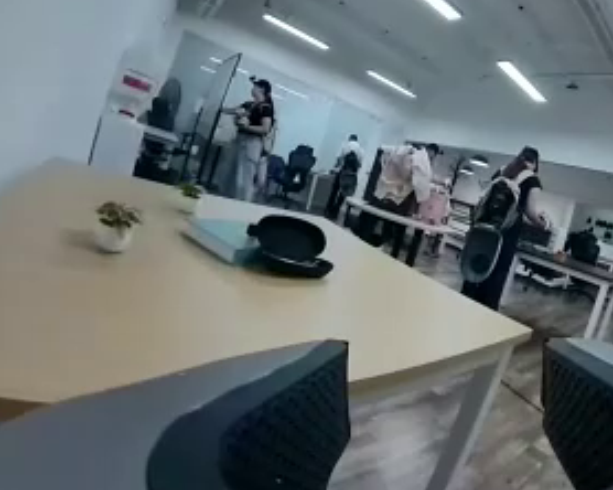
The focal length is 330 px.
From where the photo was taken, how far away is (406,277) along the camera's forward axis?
0.879m

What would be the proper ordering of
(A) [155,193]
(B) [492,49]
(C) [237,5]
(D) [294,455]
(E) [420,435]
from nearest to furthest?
1. (D) [294,455]
2. (A) [155,193]
3. (E) [420,435]
4. (B) [492,49]
5. (C) [237,5]

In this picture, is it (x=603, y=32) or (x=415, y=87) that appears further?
(x=415, y=87)

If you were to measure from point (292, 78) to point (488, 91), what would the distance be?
3.455 meters

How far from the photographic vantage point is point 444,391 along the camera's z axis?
5.397 feet

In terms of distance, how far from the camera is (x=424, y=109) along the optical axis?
551.6 cm

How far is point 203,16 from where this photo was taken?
5005 millimetres

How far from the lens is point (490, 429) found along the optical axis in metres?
1.369

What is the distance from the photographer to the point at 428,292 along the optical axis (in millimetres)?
779

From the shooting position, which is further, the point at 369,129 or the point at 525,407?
the point at 369,129

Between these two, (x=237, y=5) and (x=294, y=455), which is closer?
(x=294, y=455)

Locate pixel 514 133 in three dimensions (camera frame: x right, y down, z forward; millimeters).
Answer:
(3278, -1768, 4408)

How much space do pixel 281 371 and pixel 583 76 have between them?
5369 millimetres

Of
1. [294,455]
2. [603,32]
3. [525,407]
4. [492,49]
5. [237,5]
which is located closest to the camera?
[294,455]

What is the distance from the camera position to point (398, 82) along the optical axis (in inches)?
217.96

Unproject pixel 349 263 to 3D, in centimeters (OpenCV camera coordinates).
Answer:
(10.9, 5.0, 88.6)

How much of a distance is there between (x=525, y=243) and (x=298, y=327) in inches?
107.61

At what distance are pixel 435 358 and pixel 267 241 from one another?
0.401 metres

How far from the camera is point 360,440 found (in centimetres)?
129.6

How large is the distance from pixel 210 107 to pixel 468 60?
434.0cm

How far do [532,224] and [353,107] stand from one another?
4.339 m

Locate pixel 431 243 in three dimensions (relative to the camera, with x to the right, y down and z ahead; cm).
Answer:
(205.8, 2.8, 540.8)

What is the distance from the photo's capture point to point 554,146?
12.985 ft
